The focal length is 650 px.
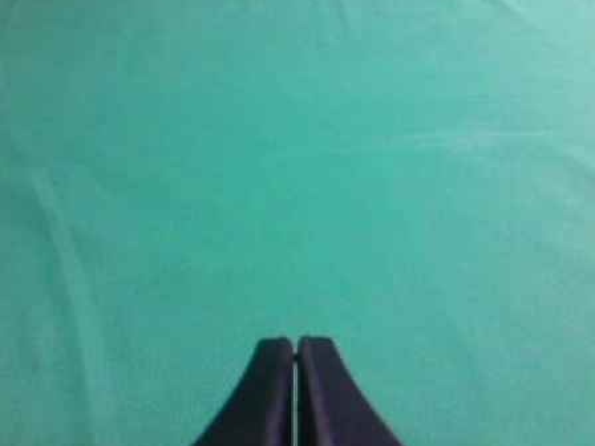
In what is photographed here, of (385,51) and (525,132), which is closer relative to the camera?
(525,132)

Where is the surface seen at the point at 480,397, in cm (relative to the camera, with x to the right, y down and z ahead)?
(7.3, 7.0, 26.3)

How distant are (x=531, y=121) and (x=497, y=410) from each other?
0.208 meters

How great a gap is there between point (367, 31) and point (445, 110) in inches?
4.44

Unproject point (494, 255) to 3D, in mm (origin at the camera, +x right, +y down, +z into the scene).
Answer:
(96, 16, 321)

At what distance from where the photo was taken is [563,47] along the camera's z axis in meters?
0.470

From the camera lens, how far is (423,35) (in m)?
0.482

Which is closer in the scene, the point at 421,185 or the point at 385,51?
the point at 421,185

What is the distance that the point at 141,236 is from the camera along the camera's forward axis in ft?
1.107

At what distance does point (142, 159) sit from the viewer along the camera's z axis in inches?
15.12

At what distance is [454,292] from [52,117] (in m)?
0.275

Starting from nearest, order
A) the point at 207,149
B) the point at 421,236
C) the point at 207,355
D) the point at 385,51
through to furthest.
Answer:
the point at 207,355, the point at 421,236, the point at 207,149, the point at 385,51

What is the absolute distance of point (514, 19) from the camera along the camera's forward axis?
49.7cm

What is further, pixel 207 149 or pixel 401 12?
pixel 401 12

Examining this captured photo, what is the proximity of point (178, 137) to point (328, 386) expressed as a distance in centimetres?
32.2

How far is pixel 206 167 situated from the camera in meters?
0.376

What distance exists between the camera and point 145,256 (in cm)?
32.7

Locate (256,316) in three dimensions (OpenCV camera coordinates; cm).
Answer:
(-1.8, 4.3, 29.6)

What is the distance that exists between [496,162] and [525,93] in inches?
3.09

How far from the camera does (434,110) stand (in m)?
0.412

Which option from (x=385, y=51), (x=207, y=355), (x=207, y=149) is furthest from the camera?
(x=385, y=51)

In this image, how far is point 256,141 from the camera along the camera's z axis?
39.4cm

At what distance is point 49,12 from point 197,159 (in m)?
0.241
